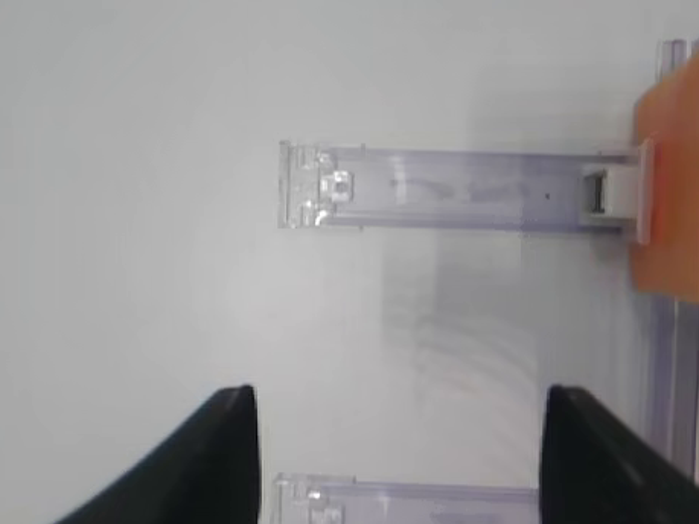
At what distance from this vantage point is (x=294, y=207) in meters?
0.341

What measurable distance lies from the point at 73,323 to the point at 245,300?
80 mm

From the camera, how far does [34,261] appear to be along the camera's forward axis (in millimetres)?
354

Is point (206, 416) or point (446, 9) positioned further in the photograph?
point (446, 9)

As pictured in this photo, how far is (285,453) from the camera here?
347 mm

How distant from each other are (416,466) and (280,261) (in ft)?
0.368

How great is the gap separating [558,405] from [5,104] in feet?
1.049

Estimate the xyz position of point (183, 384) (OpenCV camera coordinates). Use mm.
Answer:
(-76, 56, 350)

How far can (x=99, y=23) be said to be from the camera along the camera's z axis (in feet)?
1.131

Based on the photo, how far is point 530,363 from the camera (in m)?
0.334

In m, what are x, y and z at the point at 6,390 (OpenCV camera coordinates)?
(-0.157, 0.059, 0.358)

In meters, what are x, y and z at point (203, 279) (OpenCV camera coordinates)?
(-0.067, 0.008, 0.347)

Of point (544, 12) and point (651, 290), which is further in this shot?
point (544, 12)

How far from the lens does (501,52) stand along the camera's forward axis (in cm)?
32.6

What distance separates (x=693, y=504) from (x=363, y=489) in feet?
0.905

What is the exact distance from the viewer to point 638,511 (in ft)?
0.262

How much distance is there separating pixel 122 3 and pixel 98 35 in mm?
18

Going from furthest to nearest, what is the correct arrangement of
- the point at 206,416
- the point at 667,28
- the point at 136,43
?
1. the point at 136,43
2. the point at 667,28
3. the point at 206,416

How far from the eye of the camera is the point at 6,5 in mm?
349

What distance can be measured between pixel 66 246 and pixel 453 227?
0.177 meters

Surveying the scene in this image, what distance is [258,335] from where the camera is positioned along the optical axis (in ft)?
1.133

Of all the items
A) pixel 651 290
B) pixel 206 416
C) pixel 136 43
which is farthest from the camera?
pixel 136 43

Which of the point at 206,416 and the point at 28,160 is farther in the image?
the point at 28,160
